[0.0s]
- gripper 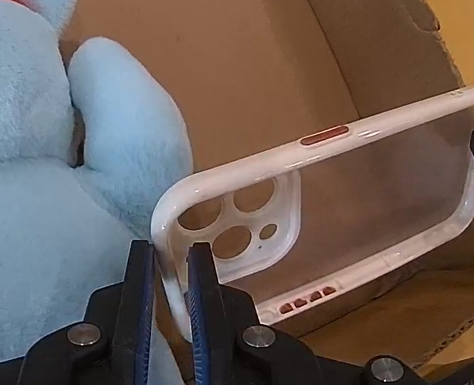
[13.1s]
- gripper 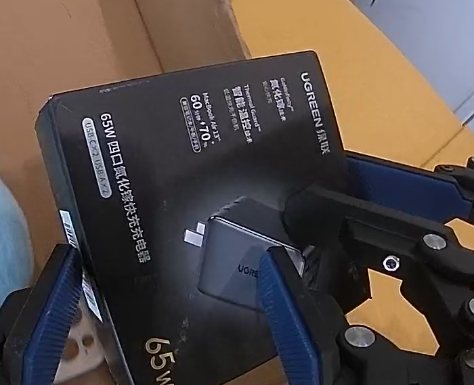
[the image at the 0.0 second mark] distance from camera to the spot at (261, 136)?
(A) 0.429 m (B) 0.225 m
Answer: (B) 0.225 m
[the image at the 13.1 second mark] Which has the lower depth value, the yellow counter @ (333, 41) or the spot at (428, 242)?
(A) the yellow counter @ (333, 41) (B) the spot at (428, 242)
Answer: (B) the spot at (428, 242)
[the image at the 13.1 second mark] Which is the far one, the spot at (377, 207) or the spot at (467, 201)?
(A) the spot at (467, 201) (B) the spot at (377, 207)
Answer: (A) the spot at (467, 201)
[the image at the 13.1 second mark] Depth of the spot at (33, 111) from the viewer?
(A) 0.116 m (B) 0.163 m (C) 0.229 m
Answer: (C) 0.229 m
